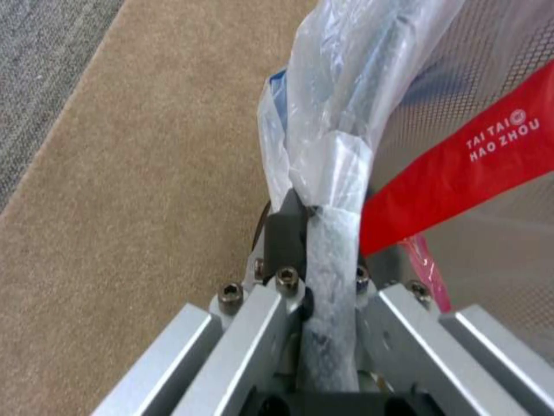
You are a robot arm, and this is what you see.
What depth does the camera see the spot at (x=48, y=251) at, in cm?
approximately 34.6 centimeters
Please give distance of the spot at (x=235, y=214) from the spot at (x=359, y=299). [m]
approximately 0.359 meters
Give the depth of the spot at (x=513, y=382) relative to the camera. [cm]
approximately 6.3 centimeters
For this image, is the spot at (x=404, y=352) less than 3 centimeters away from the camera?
no
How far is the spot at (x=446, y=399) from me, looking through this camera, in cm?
approximately 6.3 centimeters
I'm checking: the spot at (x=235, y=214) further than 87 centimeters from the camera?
no
